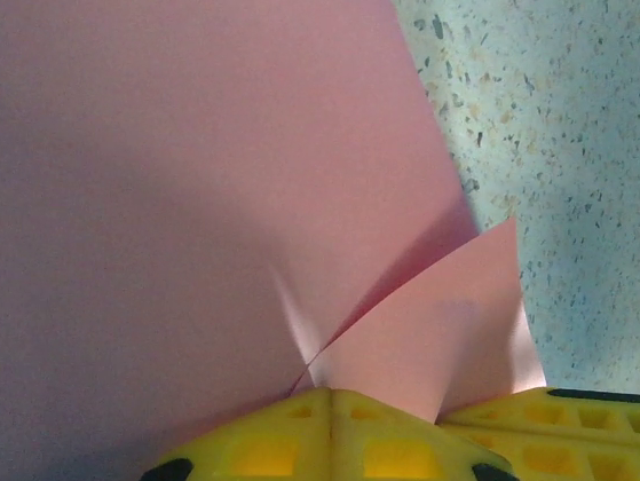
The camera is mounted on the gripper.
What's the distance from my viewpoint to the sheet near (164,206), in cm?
Around 6.8 cm.
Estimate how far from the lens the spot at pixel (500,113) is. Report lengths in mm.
Close to 117 mm.
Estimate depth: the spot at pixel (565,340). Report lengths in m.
That's 0.162 m.
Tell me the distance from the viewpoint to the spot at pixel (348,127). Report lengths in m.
It's about 0.087 m away.
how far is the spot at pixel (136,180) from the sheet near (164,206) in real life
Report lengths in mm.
approx 6 mm
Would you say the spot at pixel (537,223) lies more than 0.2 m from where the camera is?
no
